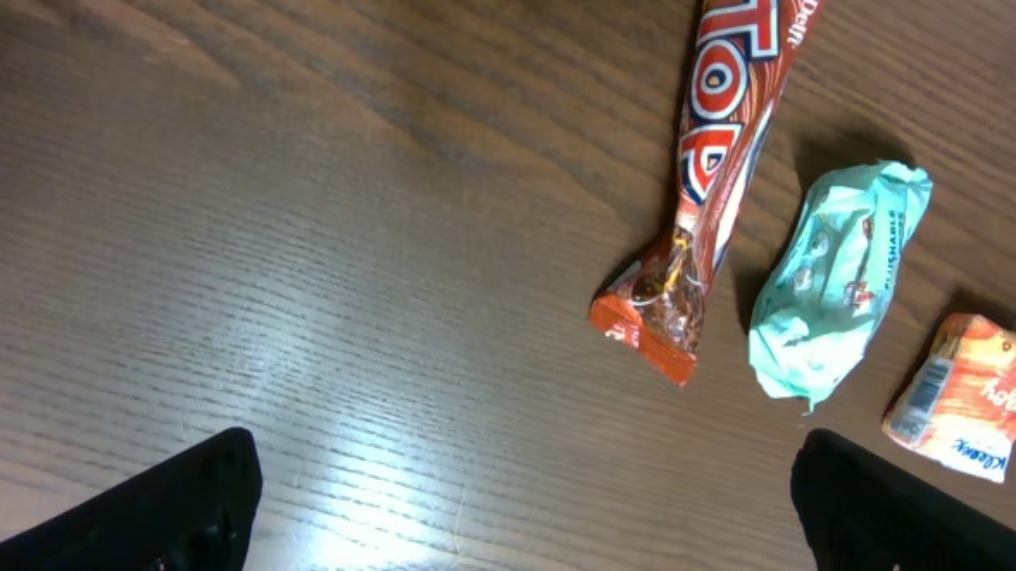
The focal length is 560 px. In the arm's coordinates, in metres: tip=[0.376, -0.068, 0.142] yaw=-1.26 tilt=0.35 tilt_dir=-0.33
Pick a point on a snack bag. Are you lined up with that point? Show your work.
Snack bag: at (959, 414)
Spot straight below the gripper: (447, 278)
Offset right in the picture ~ 0.251 m
Offset up in the picture ~ -0.072 m
Picture right, in the arm's axes = (cos(yaw), sin(yaw)) = (cos(-1.26), sin(-1.26)) = (0.306, -0.952)
Picture up, in the arm's axes = (-sin(yaw), cos(yaw)) = (0.952, 0.306)
Move = offset right * picture right + offset up * picture up = 0.251 * (0.306, -0.952) + (-0.072) * (0.952, 0.306) = (0.008, -0.261) m
Goal = tip + move = (0.376, -0.068) + (0.008, -0.261) = (0.384, -0.329) m
Distance to move = sqrt(0.008**2 + (-0.261)**2) = 0.261 m
Lined up (within 0.02 m)? 0.261 >= 0.02, so no
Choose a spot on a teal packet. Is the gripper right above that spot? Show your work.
Teal packet: at (821, 306)
Spot straight below the gripper: (447, 278)
Offset right in the picture ~ 0.160 m
Offset up in the picture ~ -0.010 m
Picture right, in the arm's axes = (cos(yaw), sin(yaw)) = (cos(-1.26), sin(-1.26)) = (0.306, -0.952)
Picture up, in the arm's axes = (-sin(yaw), cos(yaw)) = (0.952, 0.306)
Move = offset right * picture right + offset up * picture up = 0.160 * (0.306, -0.952) + (-0.010) * (0.952, 0.306) = (0.039, -0.155) m
Goal = tip + move = (0.376, -0.068) + (0.039, -0.155) = (0.415, -0.223) m
Distance to move = sqrt(0.039**2 + (-0.155)**2) = 0.160 m
Lined up (within 0.02 m)? 0.160 >= 0.02, so no
